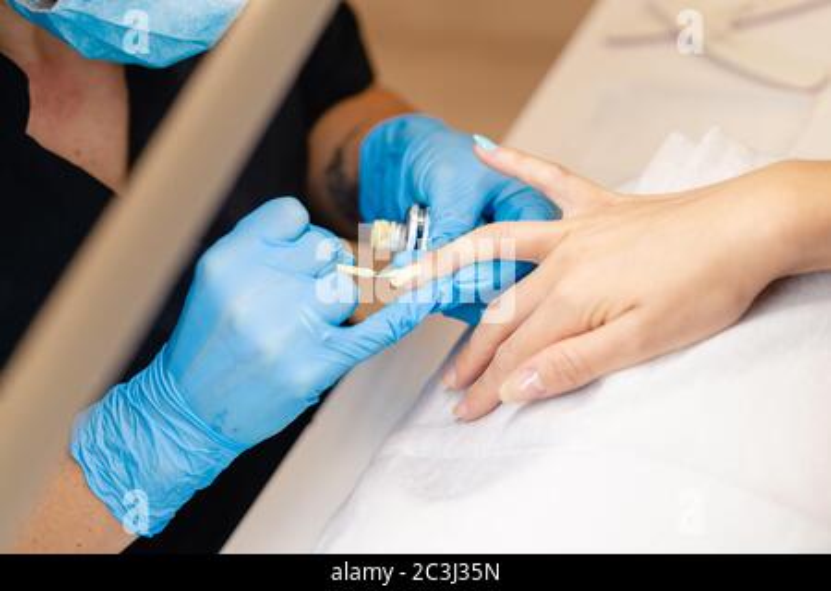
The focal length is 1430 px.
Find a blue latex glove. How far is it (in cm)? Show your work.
Location: (231, 366)
Endpoints: (102, 499), (342, 248)
Size in pixels = sqrt((342 - 102)^2 + (499 - 248)^2) = 347 px
Actual size ≈ 16.0 cm
Distance = focal length * actual size / size in pixels = 1430 * 16.0 / 347 = 65.9 cm
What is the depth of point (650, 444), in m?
0.64
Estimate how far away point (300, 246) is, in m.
0.67
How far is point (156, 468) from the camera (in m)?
0.66
